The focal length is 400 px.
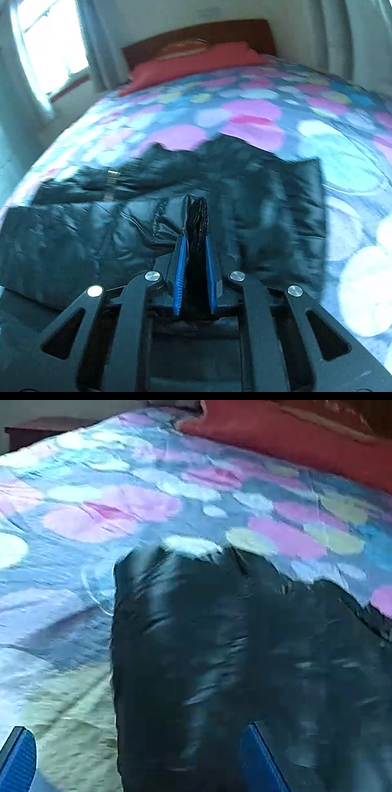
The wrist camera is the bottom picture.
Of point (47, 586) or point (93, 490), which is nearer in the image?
point (47, 586)

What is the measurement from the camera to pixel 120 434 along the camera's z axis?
0.967 m

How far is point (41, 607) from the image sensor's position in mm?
281

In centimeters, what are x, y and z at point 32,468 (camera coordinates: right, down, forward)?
(-26.3, -21.8, 58.7)

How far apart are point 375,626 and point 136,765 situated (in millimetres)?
238

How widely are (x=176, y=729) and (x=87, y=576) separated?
200 millimetres

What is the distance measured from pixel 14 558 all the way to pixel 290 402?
1267 millimetres

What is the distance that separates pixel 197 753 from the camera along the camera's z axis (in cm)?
15.8

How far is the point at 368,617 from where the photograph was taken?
314 mm

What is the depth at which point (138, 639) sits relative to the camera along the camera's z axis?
7.99 inches

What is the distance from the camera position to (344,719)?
0.188 m

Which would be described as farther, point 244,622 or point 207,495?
point 207,495

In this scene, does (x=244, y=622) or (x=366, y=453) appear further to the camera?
(x=366, y=453)

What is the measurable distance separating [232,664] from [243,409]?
1.366 m

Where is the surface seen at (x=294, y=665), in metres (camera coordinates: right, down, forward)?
(0.055, 0.037, 0.209)

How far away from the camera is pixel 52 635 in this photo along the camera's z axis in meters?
0.258

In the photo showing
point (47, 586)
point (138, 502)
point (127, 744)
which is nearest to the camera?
point (127, 744)

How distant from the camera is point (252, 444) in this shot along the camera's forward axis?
3.989 feet

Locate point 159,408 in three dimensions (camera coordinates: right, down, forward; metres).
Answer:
(-0.128, -0.780, 1.491)

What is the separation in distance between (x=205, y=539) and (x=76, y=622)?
21.7 cm

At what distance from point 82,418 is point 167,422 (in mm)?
670

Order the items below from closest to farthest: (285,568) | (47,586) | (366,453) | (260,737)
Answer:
(260,737) → (47,586) → (285,568) → (366,453)

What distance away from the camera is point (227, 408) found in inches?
54.33
